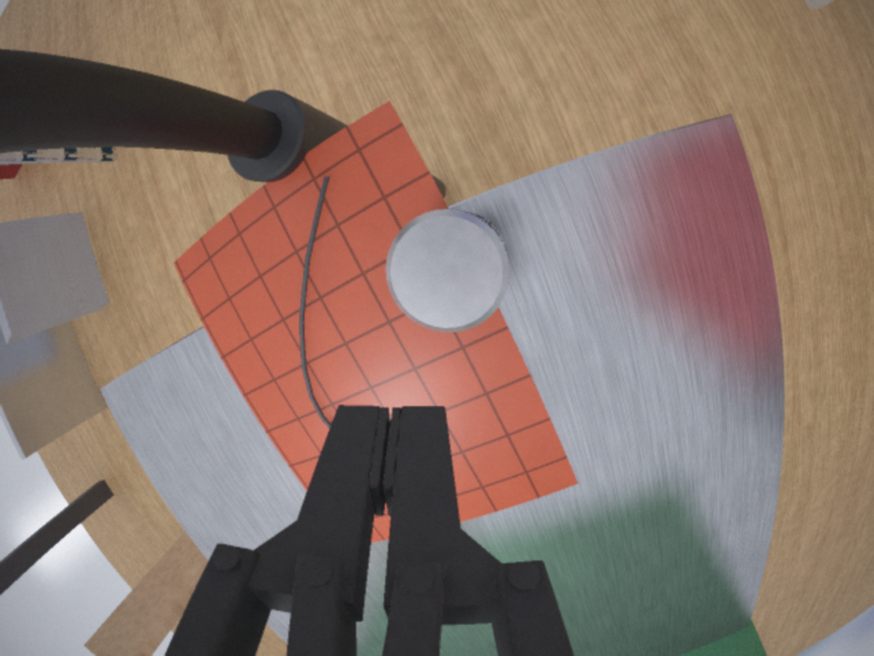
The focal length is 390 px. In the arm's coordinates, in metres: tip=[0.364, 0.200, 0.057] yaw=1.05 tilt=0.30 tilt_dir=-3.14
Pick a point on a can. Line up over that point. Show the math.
Can: pixel (448, 269)
Spot straight below the gripper: (459, 294)
Offset right in the picture ≈ -0.007 m
Offset up in the picture ≈ 0.014 m
Picture right, in the arm's axes = (cos(yaw), sin(yaw)) = (cos(1.05), sin(1.05)) = (0.498, 0.867)
Picture up, in the arm's axes = (-sin(yaw), cos(yaw)) = (-0.867, 0.498)
Move = offset right * picture right + offset up * picture up = -0.007 * (0.498, 0.867) + 0.014 * (-0.867, 0.498) = (-0.016, 0.001) m
Target = tip + move = (0.364, 0.200) + (-0.016, 0.001) = (0.348, 0.201) m
Length of the move = sqrt((-0.016)^2 + 0.001^2) = 0.016 m
Already lined up (within 0.02 m)? 0.016 < 0.02, so yes
